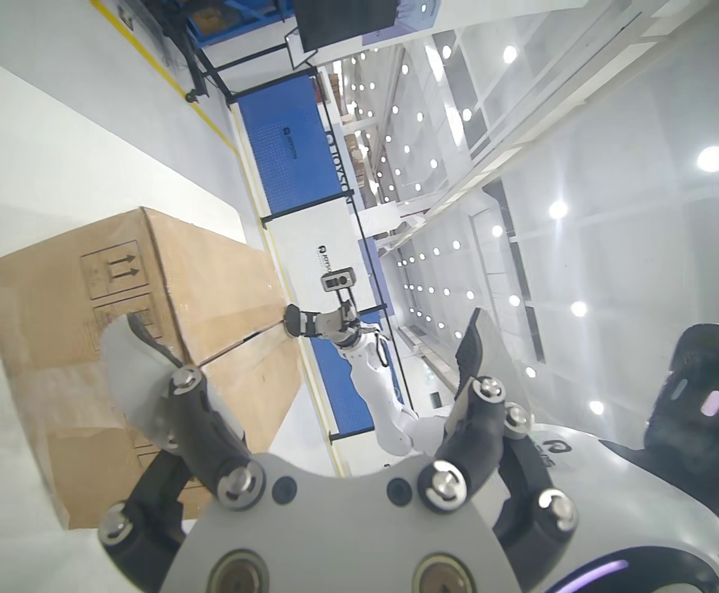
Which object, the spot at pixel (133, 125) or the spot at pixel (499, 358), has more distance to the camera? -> The spot at pixel (133, 125)
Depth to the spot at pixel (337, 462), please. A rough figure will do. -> 3.4 m
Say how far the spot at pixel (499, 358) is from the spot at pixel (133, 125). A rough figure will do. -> 1.9 m
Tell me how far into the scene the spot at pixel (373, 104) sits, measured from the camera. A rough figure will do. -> 5.8 m
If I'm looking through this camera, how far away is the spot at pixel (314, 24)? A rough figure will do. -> 1.9 m
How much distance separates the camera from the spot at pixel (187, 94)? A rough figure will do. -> 2.0 m
